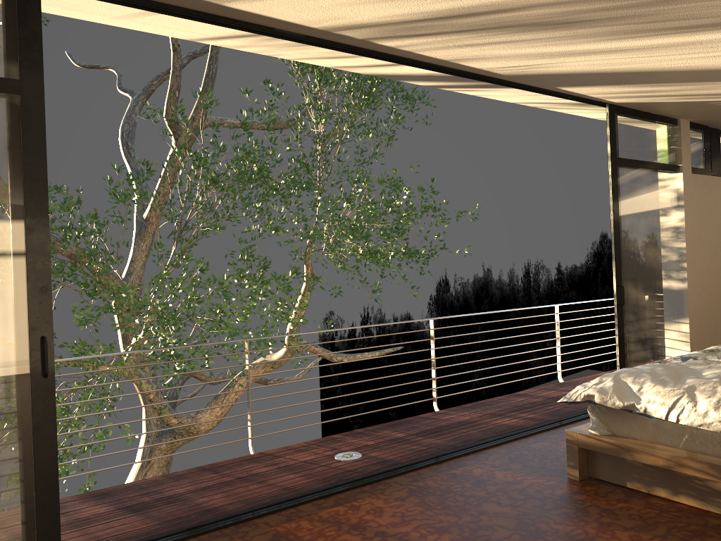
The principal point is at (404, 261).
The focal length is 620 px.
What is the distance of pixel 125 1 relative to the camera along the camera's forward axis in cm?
285

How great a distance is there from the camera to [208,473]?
12.4 feet

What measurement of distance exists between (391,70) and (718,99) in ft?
7.96

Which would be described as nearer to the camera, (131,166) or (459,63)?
(459,63)

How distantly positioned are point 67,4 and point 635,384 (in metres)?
3.47

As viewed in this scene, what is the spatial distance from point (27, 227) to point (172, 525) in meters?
1.56

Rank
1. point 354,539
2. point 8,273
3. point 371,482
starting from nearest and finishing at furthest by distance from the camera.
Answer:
point 8,273 → point 354,539 → point 371,482

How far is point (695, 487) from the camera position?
3008 millimetres

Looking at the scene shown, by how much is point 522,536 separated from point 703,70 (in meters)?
2.78

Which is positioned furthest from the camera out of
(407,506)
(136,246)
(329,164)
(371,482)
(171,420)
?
(136,246)

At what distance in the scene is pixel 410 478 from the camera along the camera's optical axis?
3.59 m

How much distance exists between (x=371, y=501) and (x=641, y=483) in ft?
4.62

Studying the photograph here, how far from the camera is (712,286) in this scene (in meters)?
5.99

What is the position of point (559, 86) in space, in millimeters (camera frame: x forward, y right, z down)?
(4455, 1113, -1246)

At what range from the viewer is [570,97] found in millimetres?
4857

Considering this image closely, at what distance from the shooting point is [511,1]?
255 centimetres

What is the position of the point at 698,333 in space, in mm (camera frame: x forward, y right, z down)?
(5807, 2750, 675)

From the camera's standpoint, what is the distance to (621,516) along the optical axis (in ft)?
9.68

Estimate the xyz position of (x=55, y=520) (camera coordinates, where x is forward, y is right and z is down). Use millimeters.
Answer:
(2565, -1436, 1067)

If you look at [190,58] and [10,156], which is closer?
[10,156]

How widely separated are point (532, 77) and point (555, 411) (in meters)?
2.60

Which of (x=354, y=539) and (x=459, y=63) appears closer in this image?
(x=354, y=539)

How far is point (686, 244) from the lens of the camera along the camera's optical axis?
571 centimetres
